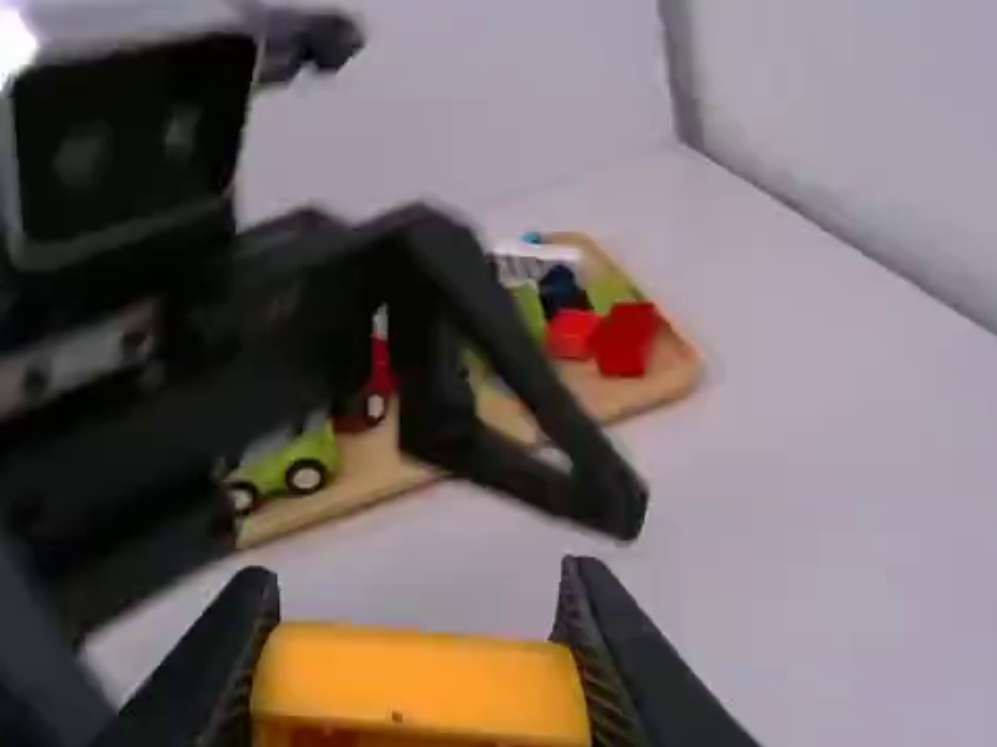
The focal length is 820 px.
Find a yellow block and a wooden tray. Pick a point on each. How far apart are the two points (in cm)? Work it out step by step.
Yellow block: pixel (366, 714), depth ≈ 7.2 cm
Wooden tray: pixel (374, 470), depth ≈ 56.3 cm
Offset in the image plane ≈ 8.0 cm
Depth offset = 56.3 − 7.2 = 49.1 cm
Total distance = √(offset in the image plane² + depth offset²) = √(8.0² + 49.1²) = 49.7 cm
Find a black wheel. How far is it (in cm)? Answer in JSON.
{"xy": [305, 476], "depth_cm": 55.1}
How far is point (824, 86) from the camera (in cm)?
64.9
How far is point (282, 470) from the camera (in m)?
0.551
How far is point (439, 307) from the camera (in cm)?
18.3
